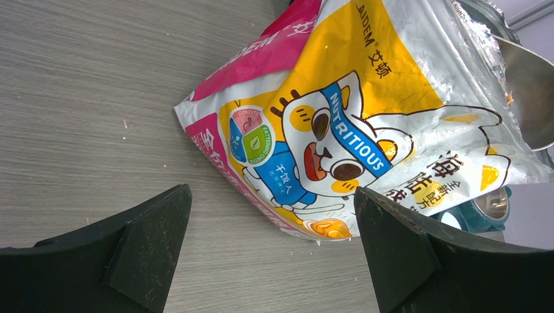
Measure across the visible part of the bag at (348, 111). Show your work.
True span ≈ 27.1 cm
Edge pixels: (205, 154), (503, 66)
Span in the image = √((503 - 205)² + (154 - 66)²) = 311 px
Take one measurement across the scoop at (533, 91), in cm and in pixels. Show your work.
True span ≈ 8.4 cm
Edge pixels: (523, 47), (546, 148)
Span in the image = √((546 - 523)² + (148 - 47)²) = 104 px
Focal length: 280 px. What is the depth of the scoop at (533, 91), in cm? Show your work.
Depth = focal length · true span / span in the image = 280 · 8.4 / 104 = 22.6 cm
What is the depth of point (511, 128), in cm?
17.9
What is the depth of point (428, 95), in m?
0.166
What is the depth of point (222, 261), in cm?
35.2
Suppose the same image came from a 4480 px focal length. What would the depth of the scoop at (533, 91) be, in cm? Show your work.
Depth = focal length · true span / span in the image = 4480 · 8.4 / 104 = 361.8 cm
